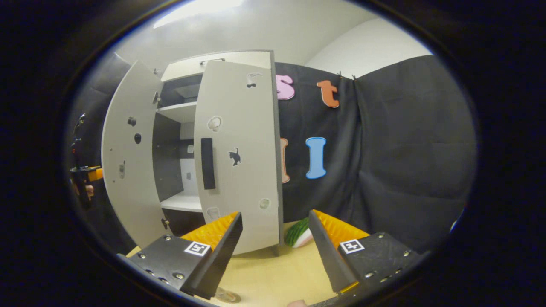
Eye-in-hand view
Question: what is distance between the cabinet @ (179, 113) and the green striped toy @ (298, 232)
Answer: 89.7 cm.

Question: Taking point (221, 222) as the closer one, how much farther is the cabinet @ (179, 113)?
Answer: 37.7 cm.

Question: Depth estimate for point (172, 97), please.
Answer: 49.1 cm.

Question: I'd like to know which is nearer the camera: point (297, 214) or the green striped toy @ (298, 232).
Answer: The green striped toy @ (298, 232).

